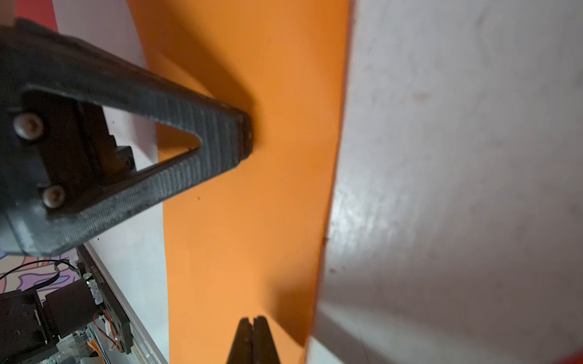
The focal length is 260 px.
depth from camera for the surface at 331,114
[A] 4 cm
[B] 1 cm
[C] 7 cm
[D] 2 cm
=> C
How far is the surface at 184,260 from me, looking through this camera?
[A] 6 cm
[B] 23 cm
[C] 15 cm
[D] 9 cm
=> C
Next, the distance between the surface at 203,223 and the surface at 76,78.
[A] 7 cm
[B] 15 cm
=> A
